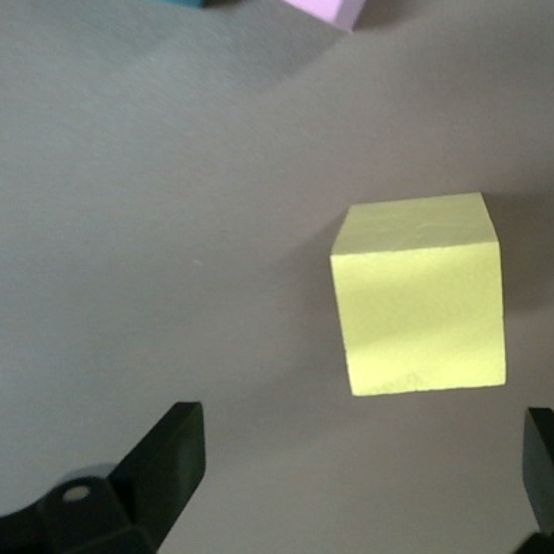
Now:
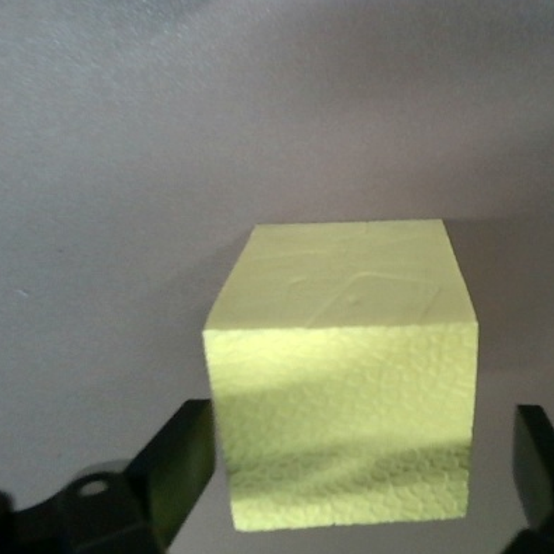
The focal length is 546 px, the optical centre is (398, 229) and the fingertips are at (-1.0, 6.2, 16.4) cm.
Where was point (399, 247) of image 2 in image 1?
[449, 209]
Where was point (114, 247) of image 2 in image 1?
[257, 227]
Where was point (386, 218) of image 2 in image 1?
[440, 194]
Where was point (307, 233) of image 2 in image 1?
[387, 206]
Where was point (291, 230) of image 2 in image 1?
[375, 206]
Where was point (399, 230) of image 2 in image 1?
[449, 200]
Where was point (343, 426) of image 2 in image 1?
[418, 317]
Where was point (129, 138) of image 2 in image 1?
[266, 151]
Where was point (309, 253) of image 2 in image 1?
[389, 216]
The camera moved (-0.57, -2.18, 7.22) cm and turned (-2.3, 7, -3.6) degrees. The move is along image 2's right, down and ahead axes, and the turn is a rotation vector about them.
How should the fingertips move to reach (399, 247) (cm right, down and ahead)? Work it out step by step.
Same point in image 1: (449, 209)
Lens distortion: small
Corrected for the turn = (449, 209) rotated by (2.3, -7, 3.6) degrees = (384, 188)
Parallax in y = 188 - 247 = -59 px
Pixels from centre = 188 - 229 = -41 px
Depth = (focal length × move down - pixels from centre × move ahead) / parallax = (546 × (-2.18) - (-41) × 7.22) / (-59) = (-1190.28 - (-296.02)) / (-59) = -894.26 / (-59) = 15.2 cm
Right of the camera = (x - centre x) × depth / focal length = (399 - 398) × 15.2 / 546 = 0.0 cm
Down from the camera = (y - centre y) × depth / focal length = (247 - 229) × 15.2 / 546 = 0.5 cm
From the fingertips = (right, down, depth) - fingertips = (0.0, 0.5, 15.2) - (-1.0, 6.2, 16.4) = (1.0, -5.7, -1.2) cm
Would the fingertips close on that exact spot? no
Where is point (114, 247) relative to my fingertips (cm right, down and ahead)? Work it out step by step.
Same point in image 1: (257, 227)
Lens distortion: small
Corrected for the turn = (257, 227) rotated by (2.3, -7, 3.6) degrees = (184, 193)
Parallax in x = 184 - 114 = 70 px
Pixels from centre = 184 - 398 = -214 px
Depth = (focal length × move right - pixels from centre × move ahead) / parallax = (546 × (-0.57) - (-214) × 7.22) / 70 = (-311.22 - (-1545.08)) / 70 = 1233.86 / 70 = 17.6 cm
Right of the camera = (x - centre x) × depth / focal length = (114 - 398) × 17.6 / 546 = -9.2 cm
Down from the camera = (y - centre y) × depth / focal length = (247 - 229) × 17.6 / 546 = 0.6 cm
From the fingertips = (right, down, depth) - fingertips = (-9.2, 0.6, 17.6) - (-1.0, 6.2, 16.4) = (-8.2, -5.6, 1.2) cm
Would the fingertips close on that exact spot? no
